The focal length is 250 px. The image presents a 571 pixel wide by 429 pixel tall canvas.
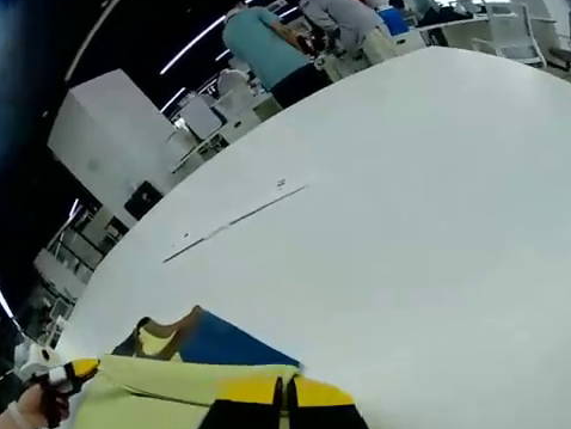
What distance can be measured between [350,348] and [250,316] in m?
0.088

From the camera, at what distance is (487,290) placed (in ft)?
0.292

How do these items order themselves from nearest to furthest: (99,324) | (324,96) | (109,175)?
(99,324), (324,96), (109,175)

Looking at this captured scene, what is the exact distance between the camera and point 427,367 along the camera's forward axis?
8.3cm

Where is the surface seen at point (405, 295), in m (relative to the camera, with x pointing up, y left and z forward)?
(-0.041, -0.064, 0.118)

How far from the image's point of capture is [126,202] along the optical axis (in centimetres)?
261.6

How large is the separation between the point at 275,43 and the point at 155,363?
1842 mm

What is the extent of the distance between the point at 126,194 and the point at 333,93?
9.161 ft

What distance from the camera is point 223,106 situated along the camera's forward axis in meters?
2.086

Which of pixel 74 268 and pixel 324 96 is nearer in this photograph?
pixel 324 96

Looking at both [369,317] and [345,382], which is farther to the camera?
[369,317]

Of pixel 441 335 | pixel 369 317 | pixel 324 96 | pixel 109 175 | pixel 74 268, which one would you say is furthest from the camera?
pixel 74 268

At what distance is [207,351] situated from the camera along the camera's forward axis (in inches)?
6.50

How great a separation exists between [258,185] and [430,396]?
0.341 meters

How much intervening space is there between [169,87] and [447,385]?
230.44 inches

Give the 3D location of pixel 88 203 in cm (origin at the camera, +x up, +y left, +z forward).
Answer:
(28.3, 268.9, 271.5)

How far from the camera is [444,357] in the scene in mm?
81

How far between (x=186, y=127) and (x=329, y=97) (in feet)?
6.831

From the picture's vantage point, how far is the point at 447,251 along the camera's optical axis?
0.121 meters

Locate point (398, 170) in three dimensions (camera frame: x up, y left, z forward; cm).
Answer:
(4.2, -9.8, 20.4)

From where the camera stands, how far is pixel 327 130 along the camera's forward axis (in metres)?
0.390

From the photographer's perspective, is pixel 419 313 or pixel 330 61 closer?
pixel 419 313

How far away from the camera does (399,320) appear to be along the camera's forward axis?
109mm
